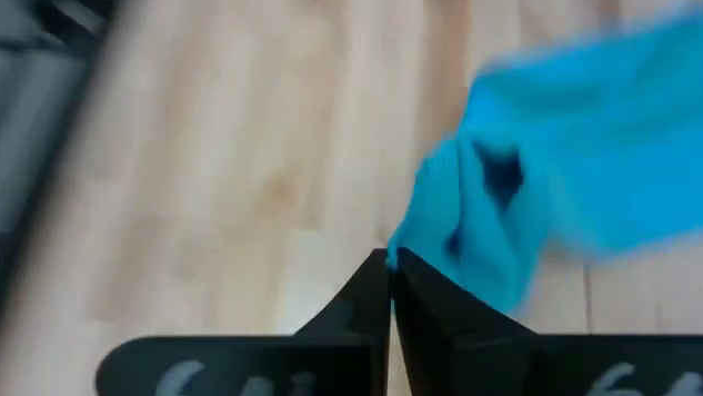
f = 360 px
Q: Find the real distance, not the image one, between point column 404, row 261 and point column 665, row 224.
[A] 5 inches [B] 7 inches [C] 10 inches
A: C
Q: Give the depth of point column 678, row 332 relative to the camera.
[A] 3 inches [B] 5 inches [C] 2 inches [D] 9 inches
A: D
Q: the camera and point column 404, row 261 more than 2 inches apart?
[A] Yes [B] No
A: A
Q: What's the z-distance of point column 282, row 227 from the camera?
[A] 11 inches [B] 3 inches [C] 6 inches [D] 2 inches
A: A
